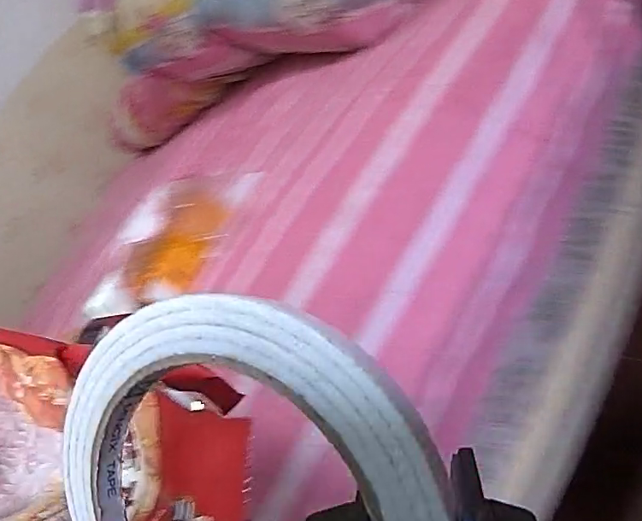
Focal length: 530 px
[request] Could you estimate how far point column 268, row 206 is from the camera?
[reply] Looking through the camera, point column 268, row 206 is about 49 centimetres away.
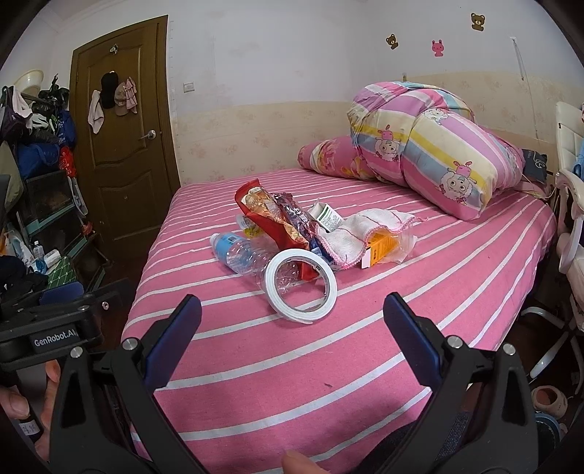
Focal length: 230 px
[request] Could you estimate how far point column 147, row 126 is from the camera?
[reply] Looking through the camera, point column 147, row 126 is about 130 centimetres away.
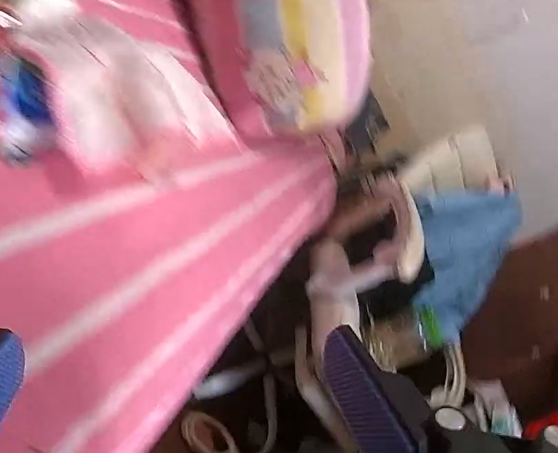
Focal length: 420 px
[request] Could you estimate how far point column 380, row 261 is from the camera?
[reply] Looking through the camera, point column 380, row 261 is about 89 centimetres away.
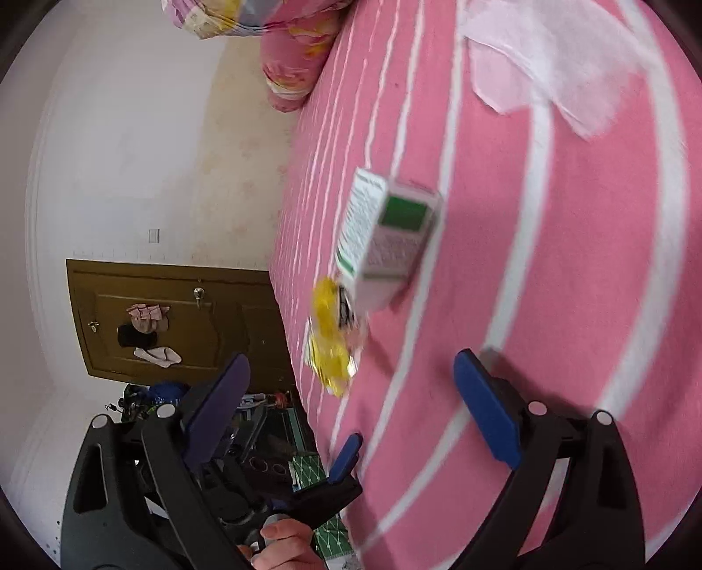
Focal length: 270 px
[request] Could you estimate how far point column 228, row 332 is from the camera?
[reply] Looking through the camera, point column 228, row 332 is about 159 centimetres away.
